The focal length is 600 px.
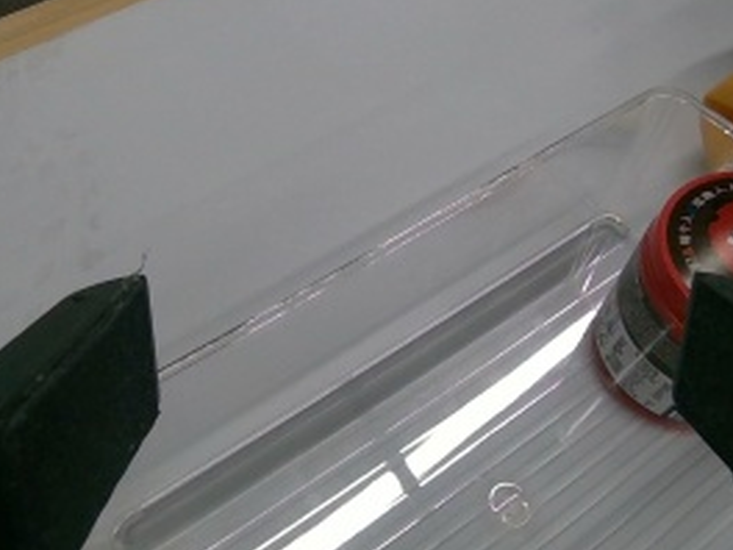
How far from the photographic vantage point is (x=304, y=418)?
23.8 centimetres

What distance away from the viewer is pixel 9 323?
26.7cm

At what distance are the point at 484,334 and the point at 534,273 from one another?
0.04 metres

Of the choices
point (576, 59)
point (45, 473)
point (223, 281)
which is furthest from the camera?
point (576, 59)

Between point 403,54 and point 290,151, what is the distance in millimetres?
98

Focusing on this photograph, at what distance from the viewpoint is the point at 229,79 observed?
34.9 cm

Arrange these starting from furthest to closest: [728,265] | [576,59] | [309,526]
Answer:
[576,59], [309,526], [728,265]

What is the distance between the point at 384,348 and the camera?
253 millimetres

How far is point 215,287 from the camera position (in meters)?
0.27

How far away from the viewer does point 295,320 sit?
26.2cm

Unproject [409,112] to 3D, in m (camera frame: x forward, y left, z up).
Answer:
(0.329, -0.023, 0.089)

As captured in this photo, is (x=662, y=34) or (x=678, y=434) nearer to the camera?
(x=678, y=434)

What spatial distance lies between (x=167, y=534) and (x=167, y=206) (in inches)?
6.11

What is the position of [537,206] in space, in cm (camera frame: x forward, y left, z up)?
(29.0, -8.1, 3.3)

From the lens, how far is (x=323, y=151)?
0.32 meters

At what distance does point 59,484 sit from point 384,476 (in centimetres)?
16.8

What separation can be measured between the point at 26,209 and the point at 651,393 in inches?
11.72

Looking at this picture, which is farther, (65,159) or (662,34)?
(662,34)

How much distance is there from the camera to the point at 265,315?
0.866 ft

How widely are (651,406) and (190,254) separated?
206 mm

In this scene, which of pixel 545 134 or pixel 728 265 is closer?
pixel 728 265

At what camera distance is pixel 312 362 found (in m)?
0.25

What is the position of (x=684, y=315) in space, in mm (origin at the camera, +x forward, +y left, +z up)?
(177, -92, -12)
